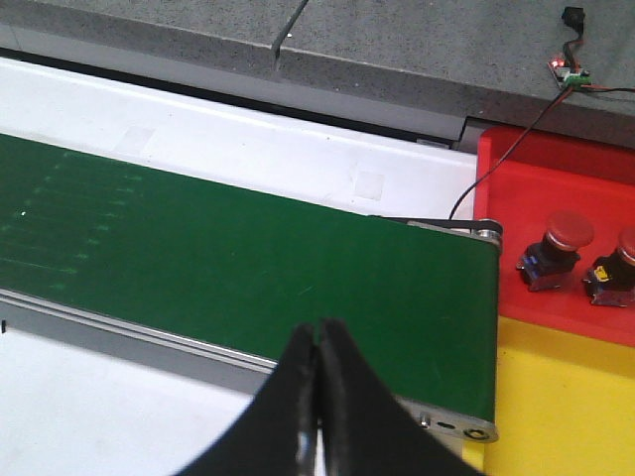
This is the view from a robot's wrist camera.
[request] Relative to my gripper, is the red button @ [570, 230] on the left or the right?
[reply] right
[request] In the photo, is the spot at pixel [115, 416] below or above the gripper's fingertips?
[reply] below
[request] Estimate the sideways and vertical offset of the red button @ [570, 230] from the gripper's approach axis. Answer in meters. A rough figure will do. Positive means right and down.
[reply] (0.21, 0.07)
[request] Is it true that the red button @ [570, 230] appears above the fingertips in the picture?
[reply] yes
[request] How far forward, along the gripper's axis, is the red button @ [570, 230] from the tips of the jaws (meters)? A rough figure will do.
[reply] 0.28
